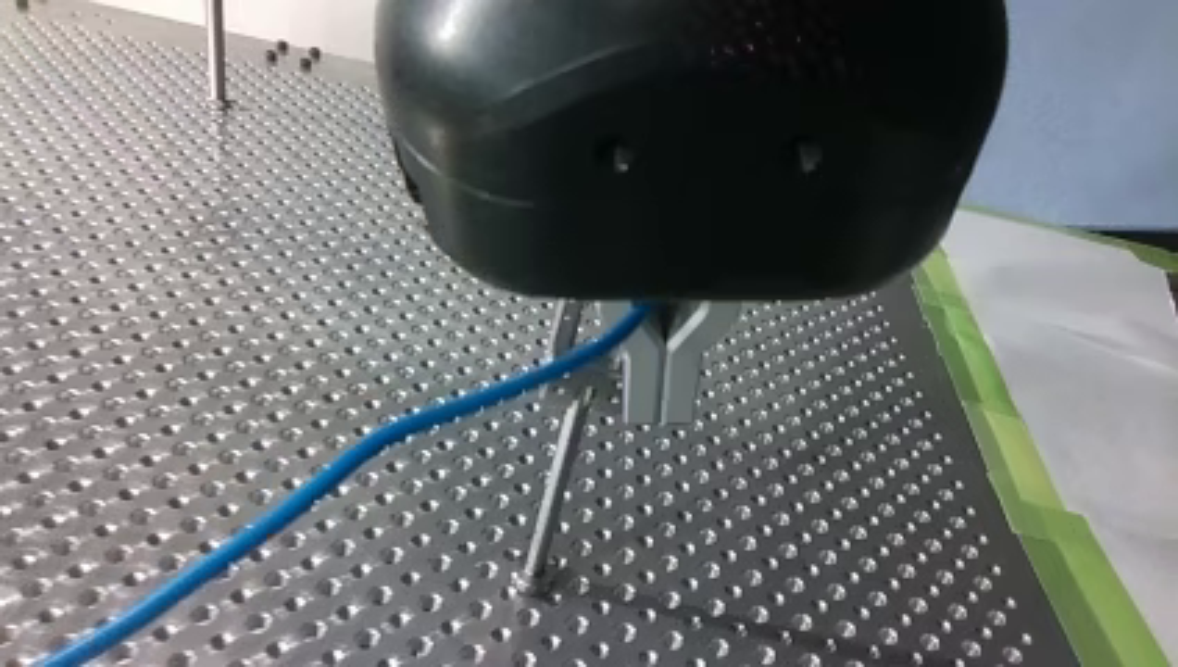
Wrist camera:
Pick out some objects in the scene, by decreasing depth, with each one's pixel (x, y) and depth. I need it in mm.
- metal rod: [218, 70]; 635 mm
- green tape: [1104, 626]; 409 mm
- metal rod: [576, 415]; 300 mm

